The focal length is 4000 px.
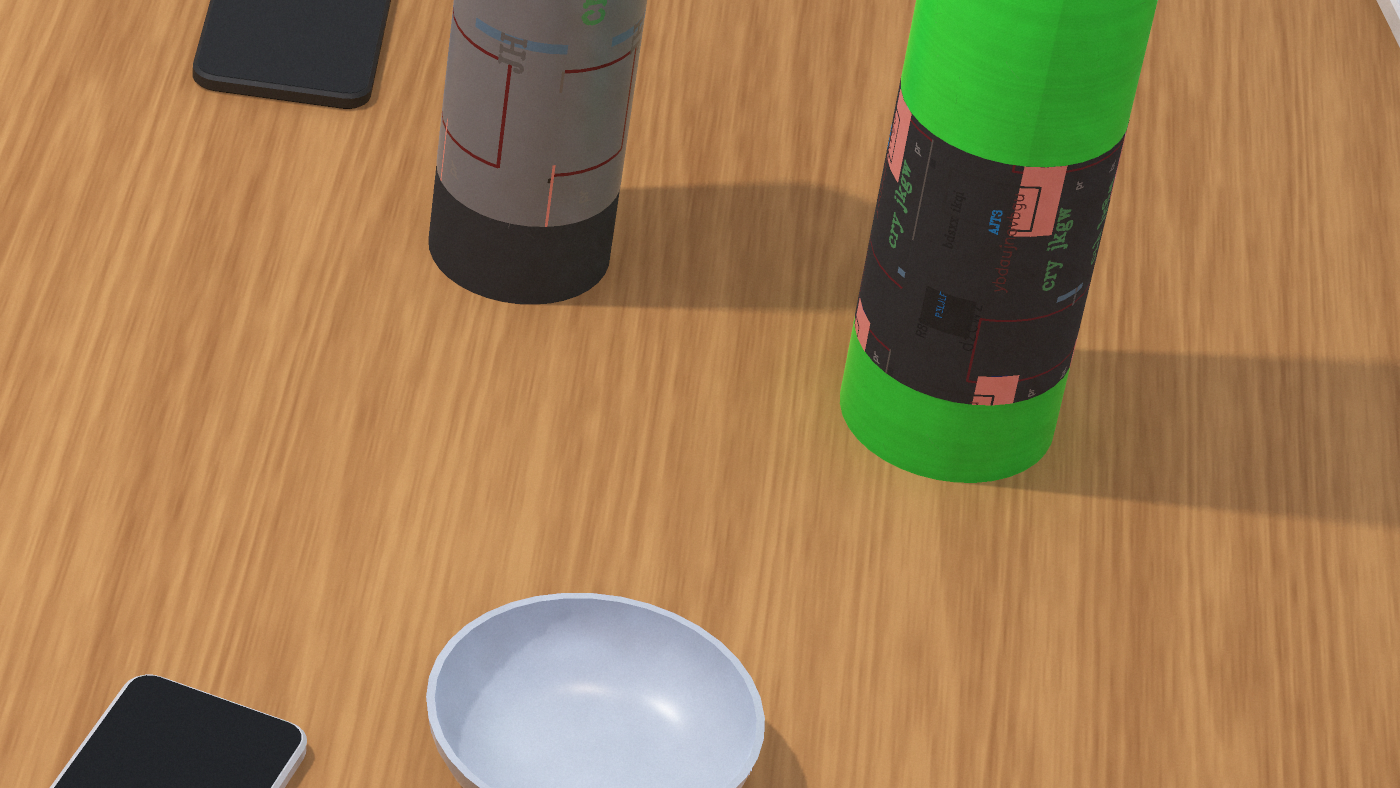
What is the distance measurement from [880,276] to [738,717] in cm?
20.9

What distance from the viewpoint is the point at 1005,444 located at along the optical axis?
1.575 meters

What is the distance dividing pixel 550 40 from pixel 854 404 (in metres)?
0.189

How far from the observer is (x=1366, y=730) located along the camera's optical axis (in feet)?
4.922

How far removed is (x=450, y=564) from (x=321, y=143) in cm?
26.9

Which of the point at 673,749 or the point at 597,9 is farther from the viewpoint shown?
the point at 597,9

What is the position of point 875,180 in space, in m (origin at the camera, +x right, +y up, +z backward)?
(0.076, 0.093, -1.735)

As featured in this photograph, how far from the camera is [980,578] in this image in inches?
60.61

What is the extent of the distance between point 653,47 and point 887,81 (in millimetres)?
106

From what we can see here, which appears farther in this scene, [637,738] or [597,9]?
[597,9]

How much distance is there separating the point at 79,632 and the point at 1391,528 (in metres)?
0.522

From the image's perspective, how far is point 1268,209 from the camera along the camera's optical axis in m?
1.756

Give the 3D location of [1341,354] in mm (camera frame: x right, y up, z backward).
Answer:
(269, 17, -1681)

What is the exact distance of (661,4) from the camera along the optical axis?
1.820 metres

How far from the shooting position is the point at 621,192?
170.4 centimetres

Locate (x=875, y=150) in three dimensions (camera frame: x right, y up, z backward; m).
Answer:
(0.077, 0.107, -1.752)

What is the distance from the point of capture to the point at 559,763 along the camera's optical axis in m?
1.426

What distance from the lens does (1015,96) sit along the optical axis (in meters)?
1.467

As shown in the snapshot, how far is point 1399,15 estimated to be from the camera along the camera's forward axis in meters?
1.870

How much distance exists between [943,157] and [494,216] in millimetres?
209
